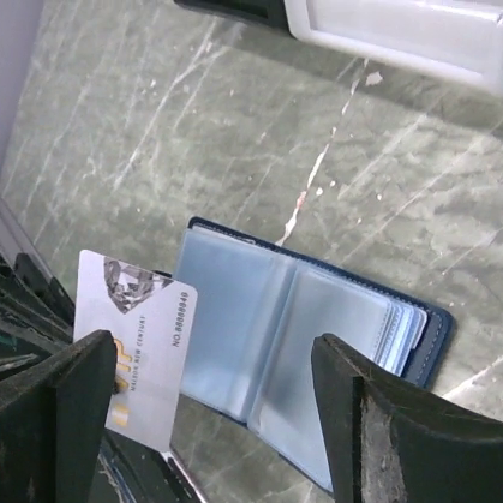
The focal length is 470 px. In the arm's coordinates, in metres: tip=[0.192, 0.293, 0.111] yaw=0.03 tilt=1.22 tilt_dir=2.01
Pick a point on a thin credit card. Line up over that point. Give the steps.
Thin credit card: pixel (135, 303)
Where the gripper would land: (367, 344)
Offset right in the image ≈ -0.054 m
Offset up in the image ≈ 0.016 m
Image right, in the arm's axes = (cos(yaw), sin(yaw)) = (cos(0.03), sin(0.03)) = (1.000, 0.030)
Image up, in the arm's axes = (-sin(yaw), cos(yaw)) = (-0.030, 1.000)
Move = offset right * image right + offset up * image up = -0.054 * (1.000, 0.030) + 0.016 * (-0.030, 1.000) = (-0.054, 0.014) m
New position = tip + move = (0.192, 0.293) + (-0.054, 0.014) = (0.138, 0.307) m
Length of the move = sqrt((-0.054)^2 + 0.014^2) = 0.056 m
Already lined up (within 0.02 m)? 0.056 >= 0.02, so no
